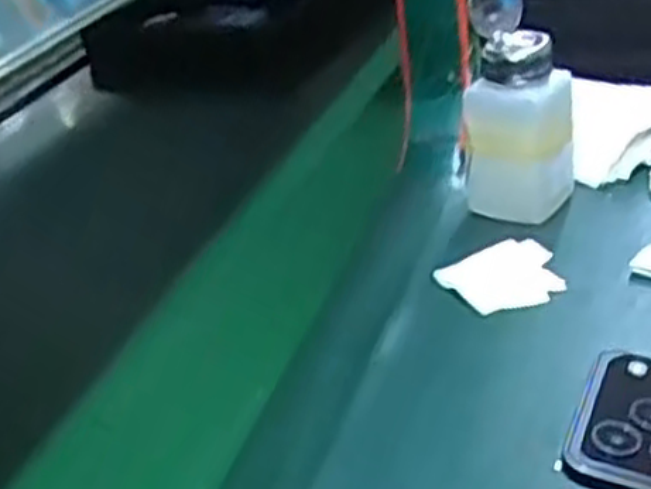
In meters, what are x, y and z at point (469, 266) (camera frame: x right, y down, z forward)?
(0.079, 0.012, 0.555)

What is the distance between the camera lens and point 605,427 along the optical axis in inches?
14.01

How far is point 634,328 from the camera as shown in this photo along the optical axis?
1.615ft

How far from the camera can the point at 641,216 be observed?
0.59 m

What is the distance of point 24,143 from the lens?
6.297 ft

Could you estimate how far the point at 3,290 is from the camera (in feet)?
6.92

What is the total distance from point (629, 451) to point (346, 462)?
0.447 ft

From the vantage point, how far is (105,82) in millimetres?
1077

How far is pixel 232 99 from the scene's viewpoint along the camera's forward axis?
1087mm

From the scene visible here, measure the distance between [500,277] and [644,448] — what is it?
20.8 centimetres

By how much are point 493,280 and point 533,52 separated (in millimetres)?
128

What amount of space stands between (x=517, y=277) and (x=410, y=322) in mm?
69

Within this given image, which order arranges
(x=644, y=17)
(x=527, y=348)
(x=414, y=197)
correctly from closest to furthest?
(x=527, y=348) → (x=414, y=197) → (x=644, y=17)

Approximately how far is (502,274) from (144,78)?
622 millimetres

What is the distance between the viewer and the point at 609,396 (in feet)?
1.23

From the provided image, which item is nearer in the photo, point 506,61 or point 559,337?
point 559,337

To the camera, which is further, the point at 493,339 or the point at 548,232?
the point at 548,232

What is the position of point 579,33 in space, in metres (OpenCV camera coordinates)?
(0.188, -0.154, 0.761)

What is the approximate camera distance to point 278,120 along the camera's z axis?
1.10m

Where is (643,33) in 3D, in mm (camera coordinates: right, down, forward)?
(234, -154, 757)

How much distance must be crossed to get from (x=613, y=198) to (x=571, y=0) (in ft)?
0.65

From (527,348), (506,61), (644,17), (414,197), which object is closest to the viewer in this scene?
(527,348)
